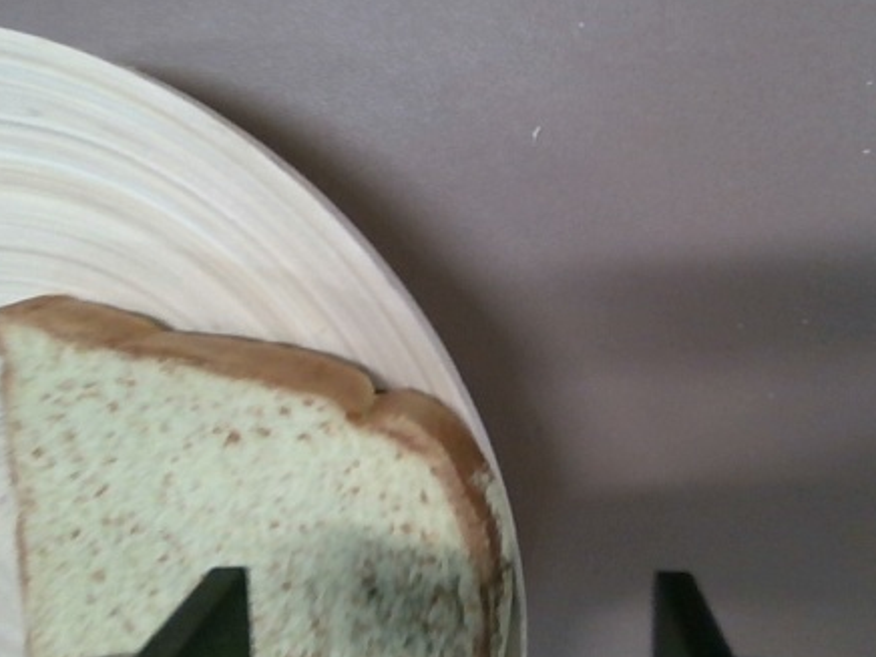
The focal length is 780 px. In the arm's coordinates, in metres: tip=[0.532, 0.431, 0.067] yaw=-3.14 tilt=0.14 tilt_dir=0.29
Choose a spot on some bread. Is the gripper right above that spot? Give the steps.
Bread: pixel (246, 531)
Where the gripper would land: (474, 551)
Gap right in the image ≈ -0.060 m
Gap up in the image ≈ -0.001 m
Image right, in the arm's axes = (cos(yaw), sin(yaw)) = (cos(-3.14), sin(-3.14)) = (-1.000, -0.002)
Image up, in the arm's axes = (-sin(yaw), cos(yaw)) = (0.002, -1.000)
Move = gap right × image right + gap up × image up = -0.060 × (-1.000, -0.002) + (-0.001) × (0.002, -1.000) = (0.060, 0.001) m
Target = tip + move = (0.532, 0.431) + (0.060, 0.001) = (0.592, 0.432) m
Distance to move = √(0.060² + 0.001²) = 0.060 m
Lined up (within 0.02 m)? 0.060 ≥ 0.02, so no
